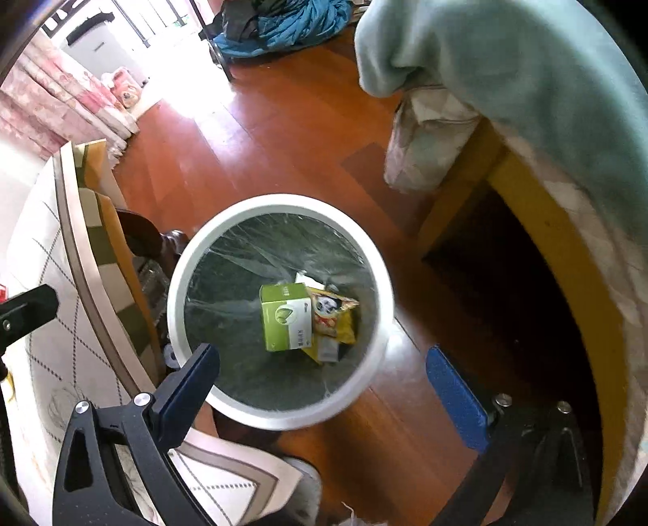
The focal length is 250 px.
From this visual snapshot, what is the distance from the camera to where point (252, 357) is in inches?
13.46

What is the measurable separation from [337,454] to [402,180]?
1.687 feet

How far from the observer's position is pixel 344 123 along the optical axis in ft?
1.941

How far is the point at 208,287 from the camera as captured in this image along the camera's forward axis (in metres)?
0.301

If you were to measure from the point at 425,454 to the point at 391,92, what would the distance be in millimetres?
594

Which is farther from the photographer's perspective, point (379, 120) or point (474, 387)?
point (379, 120)

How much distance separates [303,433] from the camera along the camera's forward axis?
44.3 centimetres

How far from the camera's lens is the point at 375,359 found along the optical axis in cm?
20.4

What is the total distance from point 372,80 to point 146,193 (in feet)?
2.768

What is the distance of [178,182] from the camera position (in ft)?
2.116

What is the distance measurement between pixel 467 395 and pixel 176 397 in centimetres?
10.1

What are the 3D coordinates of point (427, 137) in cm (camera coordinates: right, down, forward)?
(8.7, -11.3, 17.3)

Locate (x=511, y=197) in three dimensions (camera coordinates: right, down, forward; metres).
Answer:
(0.176, -0.072, 0.175)

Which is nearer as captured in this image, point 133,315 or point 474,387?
point 474,387

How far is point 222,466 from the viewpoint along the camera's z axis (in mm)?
185

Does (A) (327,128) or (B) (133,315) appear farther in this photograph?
(A) (327,128)

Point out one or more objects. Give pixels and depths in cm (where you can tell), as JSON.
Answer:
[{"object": "white round bin", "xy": [279, 253], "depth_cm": 35.5}, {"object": "white quilted cover", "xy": [44, 347]}, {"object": "yellow snack packet", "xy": [338, 319], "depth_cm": 35.4}, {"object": "green box", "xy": [283, 319], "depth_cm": 34.1}]

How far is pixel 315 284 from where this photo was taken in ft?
1.407
